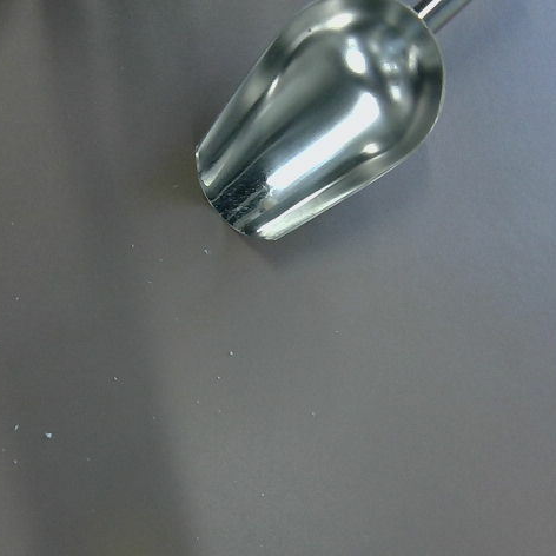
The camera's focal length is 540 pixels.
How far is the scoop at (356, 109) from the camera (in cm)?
29.3
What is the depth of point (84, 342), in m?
0.324
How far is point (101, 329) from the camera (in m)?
0.325
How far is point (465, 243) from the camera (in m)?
0.333
